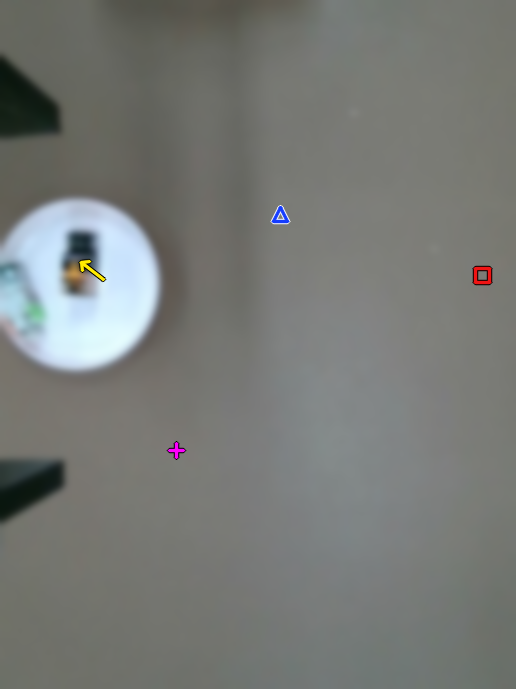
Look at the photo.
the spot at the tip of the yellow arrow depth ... 23.0 in
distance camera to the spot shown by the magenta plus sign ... 23.7 in
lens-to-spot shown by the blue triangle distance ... 23.3 in
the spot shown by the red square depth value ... 22.7 in
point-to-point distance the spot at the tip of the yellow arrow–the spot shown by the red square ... 16.7 in
